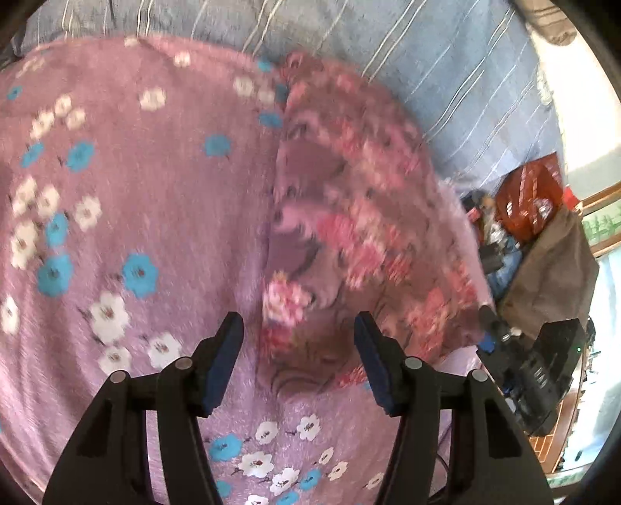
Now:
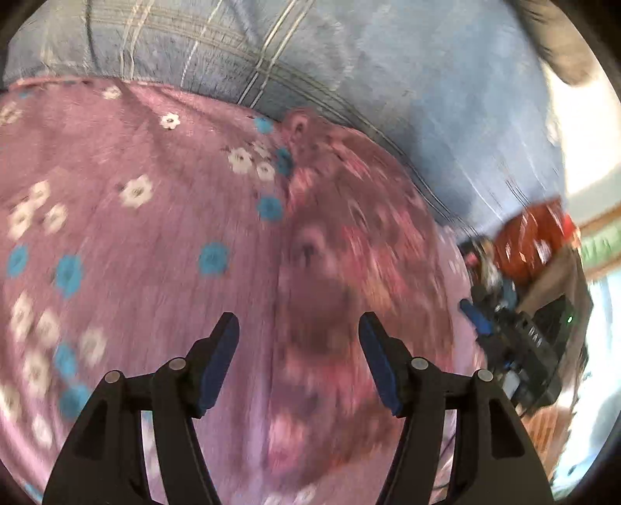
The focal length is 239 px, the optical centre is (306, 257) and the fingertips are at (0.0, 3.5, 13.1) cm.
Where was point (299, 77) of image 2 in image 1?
[294, 28]
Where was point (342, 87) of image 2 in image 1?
[331, 36]
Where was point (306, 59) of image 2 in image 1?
[299, 12]
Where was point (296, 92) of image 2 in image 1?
[292, 41]
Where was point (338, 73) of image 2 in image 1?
[328, 24]
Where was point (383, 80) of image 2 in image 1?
[368, 29]
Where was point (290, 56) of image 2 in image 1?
[286, 10]
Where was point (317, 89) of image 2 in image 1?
[310, 38]
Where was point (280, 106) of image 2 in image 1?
[278, 53]
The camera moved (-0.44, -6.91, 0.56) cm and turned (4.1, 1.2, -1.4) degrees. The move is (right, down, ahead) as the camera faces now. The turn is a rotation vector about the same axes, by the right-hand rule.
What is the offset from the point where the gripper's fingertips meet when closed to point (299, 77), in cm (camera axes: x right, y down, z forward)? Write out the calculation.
In image 1: (294, 28)
Lens distortion: too large to triangulate
Estimated depth ≈ 20.0 cm
Right of the camera ≈ -0.7 cm
Down from the camera ≈ -19.1 cm
From the fingertips = (right, down, depth) - fingertips = (-0.7, -19.1, 20.0) - (0.0, 3.5, 13.1) = (-0.7, -22.6, 6.9) cm
Would the fingertips close on that exact spot? no
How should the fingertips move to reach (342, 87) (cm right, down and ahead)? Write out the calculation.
In image 1: (331, 36)
Lens distortion: too large to triangulate
Estimated depth ≈ 21.4 cm
Right of the camera ≈ 4.0 cm
Down from the camera ≈ -18.9 cm
From the fingertips = (right, down, depth) - fingertips = (4.0, -18.9, 21.4) - (0.0, 3.5, 13.1) = (4.0, -22.4, 8.3) cm
Would the fingertips close on that exact spot? no
